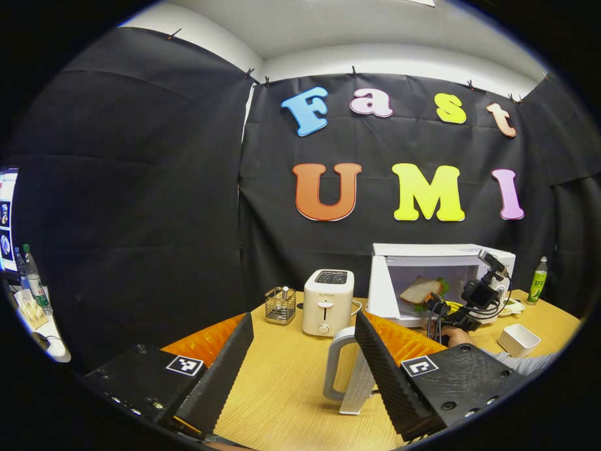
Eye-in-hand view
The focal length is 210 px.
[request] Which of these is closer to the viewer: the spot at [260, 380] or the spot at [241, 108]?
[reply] the spot at [260, 380]
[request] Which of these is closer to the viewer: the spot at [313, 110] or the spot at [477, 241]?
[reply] the spot at [477, 241]
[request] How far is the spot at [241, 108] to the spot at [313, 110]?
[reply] 36.7 cm
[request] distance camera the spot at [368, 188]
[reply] 84.6 cm
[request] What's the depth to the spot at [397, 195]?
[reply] 81.4 cm
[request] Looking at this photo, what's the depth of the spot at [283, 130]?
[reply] 93.1 cm
